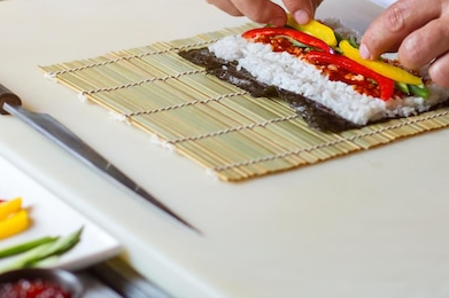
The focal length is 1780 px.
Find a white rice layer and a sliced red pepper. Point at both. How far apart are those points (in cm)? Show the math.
White rice layer: pixel (319, 84), depth ≈ 132.8 cm
Sliced red pepper: pixel (287, 34), depth ≈ 140.1 cm
Offset in the image plane ≈ 4.5 cm
Depth offset = 140.1 - 132.8 = 7.3 cm
Total distance = √(offset in the image plane² + depth offset²) = √(4.5² + 7.3²) = 8.6 cm
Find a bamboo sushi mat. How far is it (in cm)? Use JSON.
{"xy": [226, 110], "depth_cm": 131.0}
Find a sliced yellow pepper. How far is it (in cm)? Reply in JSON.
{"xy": [379, 65], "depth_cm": 133.2}
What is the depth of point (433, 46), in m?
1.294
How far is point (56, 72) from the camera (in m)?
1.365
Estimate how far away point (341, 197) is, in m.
1.197
